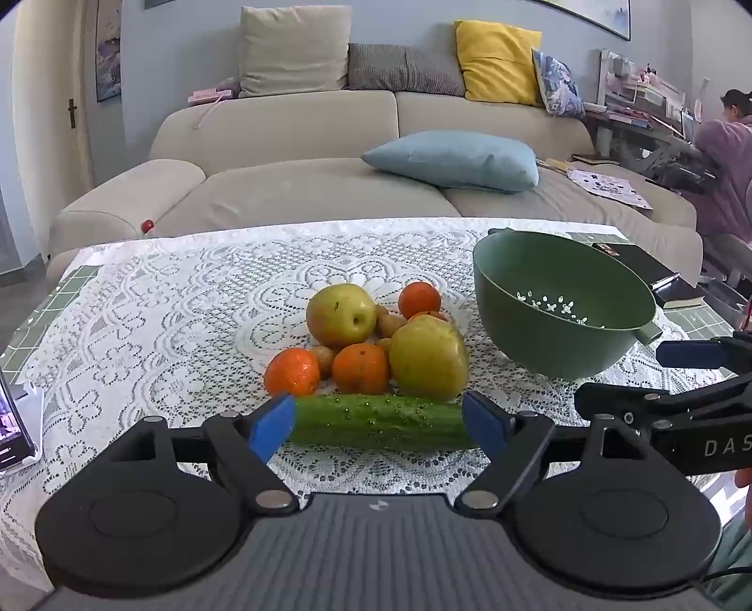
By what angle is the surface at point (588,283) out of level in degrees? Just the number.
75

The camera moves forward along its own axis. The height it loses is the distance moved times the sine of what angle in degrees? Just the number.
34

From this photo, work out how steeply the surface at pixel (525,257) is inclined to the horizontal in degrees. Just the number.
70

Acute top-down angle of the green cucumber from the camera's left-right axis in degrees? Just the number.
3

